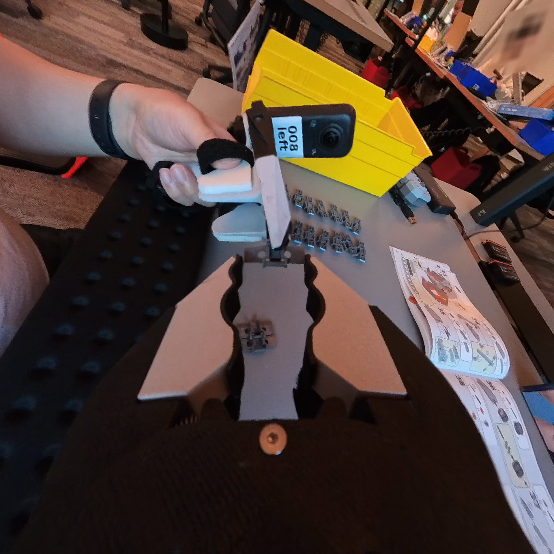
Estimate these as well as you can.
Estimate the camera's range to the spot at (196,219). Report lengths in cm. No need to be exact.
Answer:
24 cm
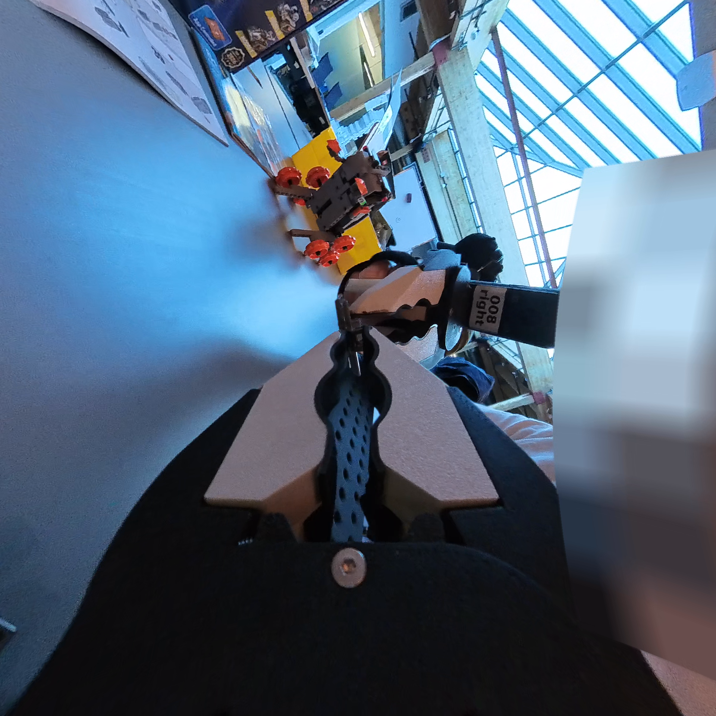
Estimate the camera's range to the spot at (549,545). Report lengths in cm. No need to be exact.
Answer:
6 cm
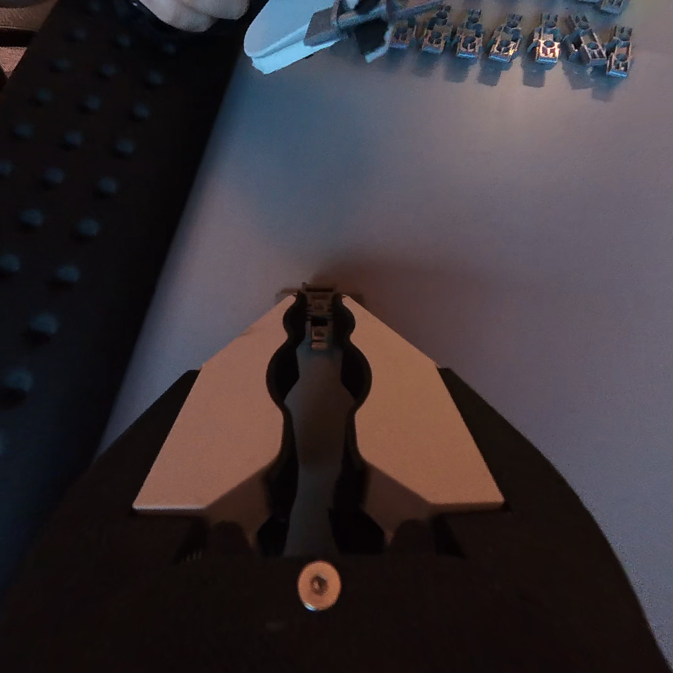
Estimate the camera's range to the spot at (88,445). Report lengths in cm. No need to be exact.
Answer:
13 cm
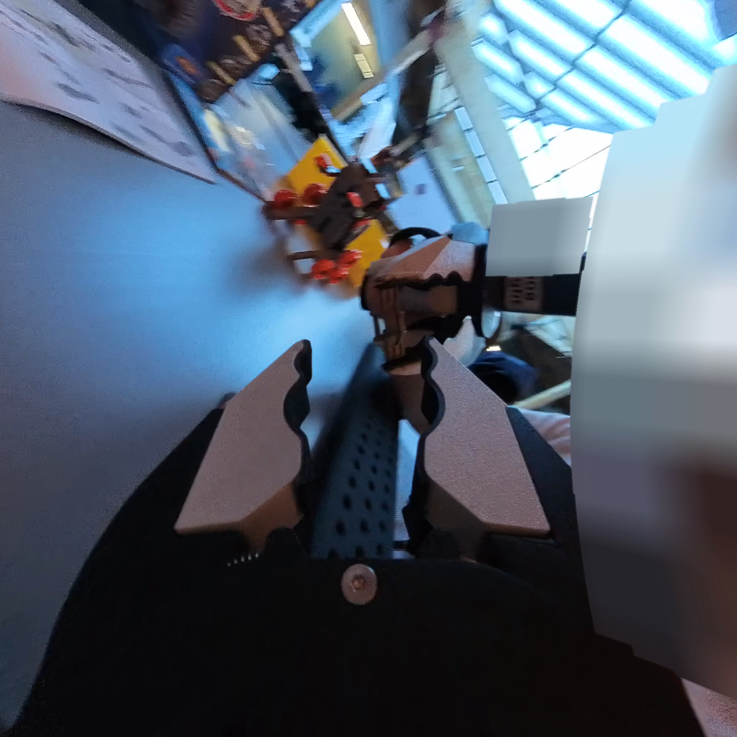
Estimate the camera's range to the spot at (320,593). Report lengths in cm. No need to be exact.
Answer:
5 cm
